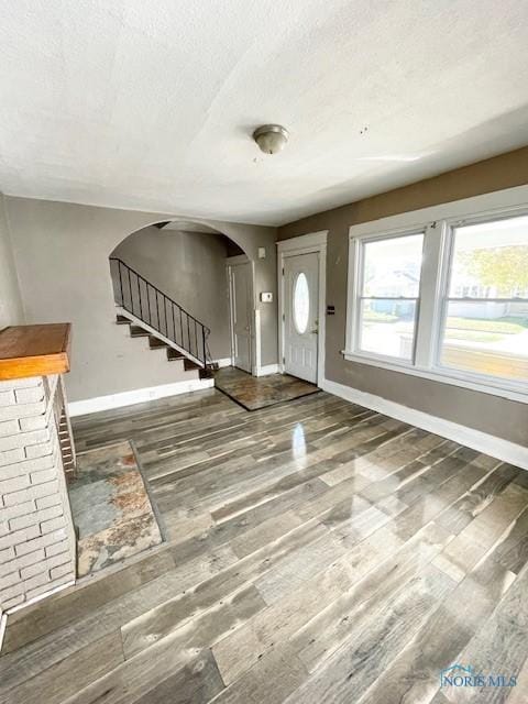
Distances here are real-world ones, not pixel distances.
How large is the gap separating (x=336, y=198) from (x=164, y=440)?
337 centimetres

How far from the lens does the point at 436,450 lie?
110 inches

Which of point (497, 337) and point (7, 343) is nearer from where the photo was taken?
point (7, 343)

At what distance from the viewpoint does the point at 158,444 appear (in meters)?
2.98

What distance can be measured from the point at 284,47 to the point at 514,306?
2.52 m

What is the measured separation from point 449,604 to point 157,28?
9.42 feet

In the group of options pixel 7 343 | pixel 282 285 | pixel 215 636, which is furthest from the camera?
pixel 282 285

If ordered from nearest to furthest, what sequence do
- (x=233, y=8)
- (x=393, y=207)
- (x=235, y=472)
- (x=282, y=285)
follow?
1. (x=233, y=8)
2. (x=235, y=472)
3. (x=393, y=207)
4. (x=282, y=285)

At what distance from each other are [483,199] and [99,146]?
306 centimetres

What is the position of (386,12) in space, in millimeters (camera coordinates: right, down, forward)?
(462, -1279, 1091)

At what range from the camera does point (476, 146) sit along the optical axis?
2178mm

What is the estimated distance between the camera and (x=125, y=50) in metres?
1.22

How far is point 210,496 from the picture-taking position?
2227 millimetres

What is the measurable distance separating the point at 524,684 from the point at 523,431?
74.3 inches

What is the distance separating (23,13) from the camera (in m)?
1.06

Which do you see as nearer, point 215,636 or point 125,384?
point 215,636

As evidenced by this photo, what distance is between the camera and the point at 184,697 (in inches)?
44.1

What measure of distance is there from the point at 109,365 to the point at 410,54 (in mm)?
4007

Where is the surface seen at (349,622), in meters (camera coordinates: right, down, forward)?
(0.40, 1.28, 1.38)

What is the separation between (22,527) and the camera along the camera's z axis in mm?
1399

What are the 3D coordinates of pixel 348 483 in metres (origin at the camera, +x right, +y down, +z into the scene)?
(0.68, 1.07, 2.35)

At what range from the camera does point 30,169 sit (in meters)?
2.42

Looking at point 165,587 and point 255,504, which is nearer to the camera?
point 165,587
